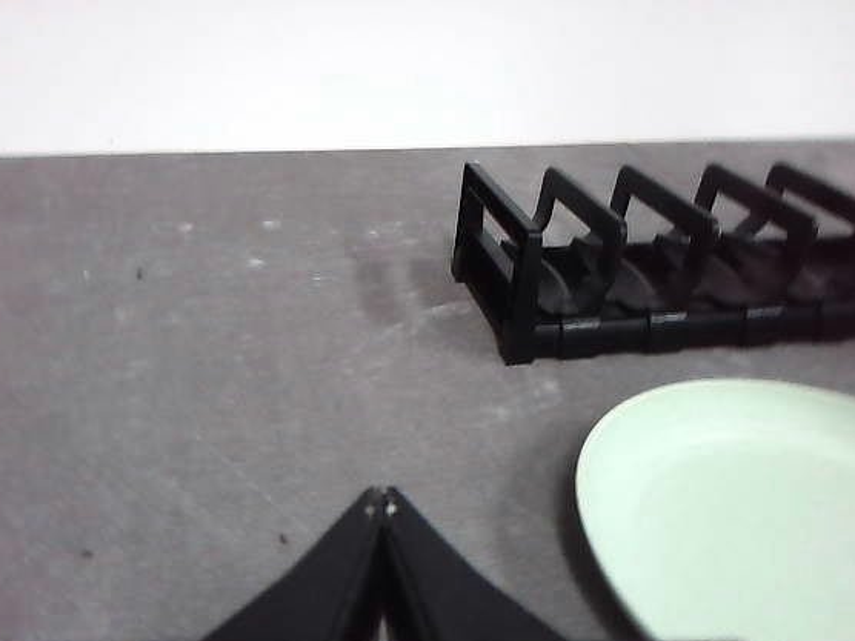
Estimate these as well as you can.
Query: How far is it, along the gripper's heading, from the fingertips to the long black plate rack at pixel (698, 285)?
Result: about 11.8 inches
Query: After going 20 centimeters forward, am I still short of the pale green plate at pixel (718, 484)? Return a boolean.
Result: false
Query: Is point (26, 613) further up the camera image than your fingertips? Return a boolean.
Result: false
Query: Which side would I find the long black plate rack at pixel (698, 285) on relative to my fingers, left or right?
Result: right
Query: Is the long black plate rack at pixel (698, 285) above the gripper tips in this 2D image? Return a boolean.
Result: true
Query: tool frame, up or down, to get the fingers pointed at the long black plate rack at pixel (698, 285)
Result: down
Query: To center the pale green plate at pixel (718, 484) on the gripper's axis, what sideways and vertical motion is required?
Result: 5.8 inches right; 3.3 inches down
